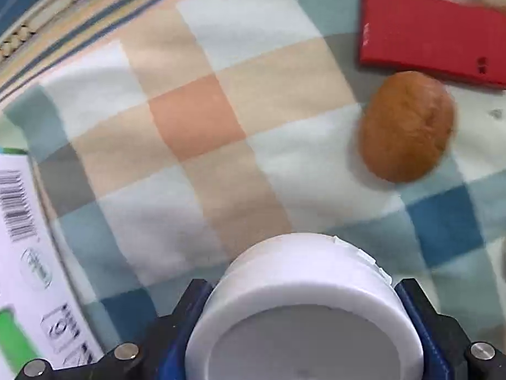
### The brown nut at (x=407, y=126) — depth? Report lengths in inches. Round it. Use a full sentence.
Along the camera's viewing axis, the brown nut at (x=407, y=126) is 4 inches out.

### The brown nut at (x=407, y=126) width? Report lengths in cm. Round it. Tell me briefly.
For the brown nut at (x=407, y=126), the width is 3 centimeters.

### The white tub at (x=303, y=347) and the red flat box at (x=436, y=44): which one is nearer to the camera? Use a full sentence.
In the depth comparison of the white tub at (x=303, y=347) and the red flat box at (x=436, y=44), the closer one is the white tub.

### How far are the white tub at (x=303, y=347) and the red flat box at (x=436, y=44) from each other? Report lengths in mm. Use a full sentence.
The distance from the white tub at (x=303, y=347) to the red flat box at (x=436, y=44) is 113 millimeters.

